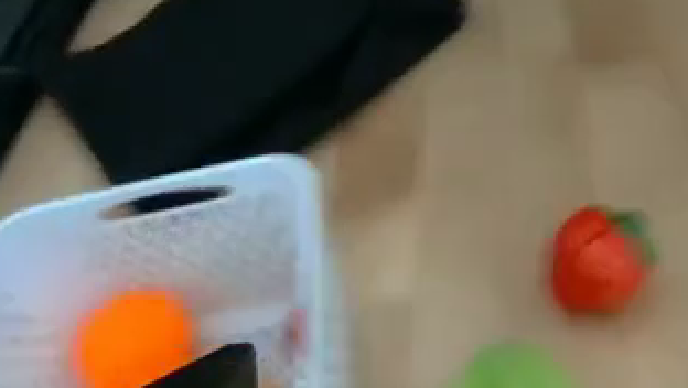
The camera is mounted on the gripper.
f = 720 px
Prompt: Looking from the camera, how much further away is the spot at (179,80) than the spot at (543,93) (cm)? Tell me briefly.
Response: The gap is 7.7 centimetres.

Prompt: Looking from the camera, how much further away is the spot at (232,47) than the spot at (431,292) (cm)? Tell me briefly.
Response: The gap is 15.7 centimetres.

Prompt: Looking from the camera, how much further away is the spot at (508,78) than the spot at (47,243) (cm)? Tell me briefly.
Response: The gap is 11.4 centimetres.

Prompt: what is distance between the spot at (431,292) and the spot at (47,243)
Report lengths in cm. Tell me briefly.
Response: Estimated: 17.2 centimetres.

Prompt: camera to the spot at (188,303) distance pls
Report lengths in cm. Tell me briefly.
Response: It's roughly 34.6 centimetres from the lens.

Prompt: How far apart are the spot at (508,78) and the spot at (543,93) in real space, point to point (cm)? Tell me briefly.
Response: ~2.8 centimetres

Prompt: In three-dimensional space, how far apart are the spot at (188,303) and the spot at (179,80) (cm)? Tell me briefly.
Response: It's about 19.8 centimetres.

